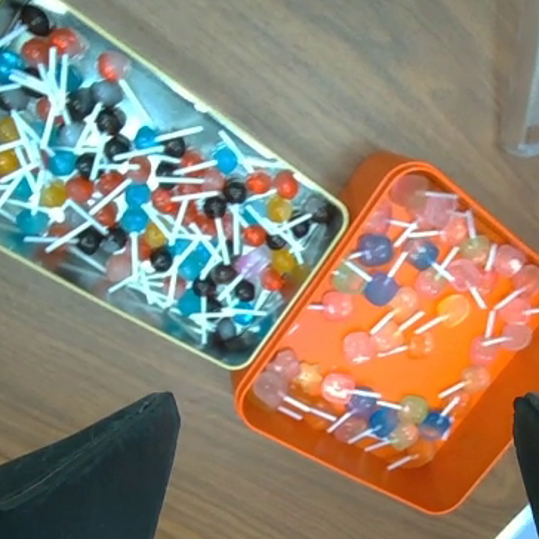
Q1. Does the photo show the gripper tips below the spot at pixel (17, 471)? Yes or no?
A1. No.

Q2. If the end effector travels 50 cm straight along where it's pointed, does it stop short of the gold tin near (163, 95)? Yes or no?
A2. No.

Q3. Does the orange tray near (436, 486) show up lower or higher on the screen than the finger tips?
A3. Lower.

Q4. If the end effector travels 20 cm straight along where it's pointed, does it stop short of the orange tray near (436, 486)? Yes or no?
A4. No.

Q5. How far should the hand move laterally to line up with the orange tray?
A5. Right by 6.6 cm.

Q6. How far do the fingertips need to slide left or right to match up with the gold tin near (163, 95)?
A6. Left by 9.9 cm.

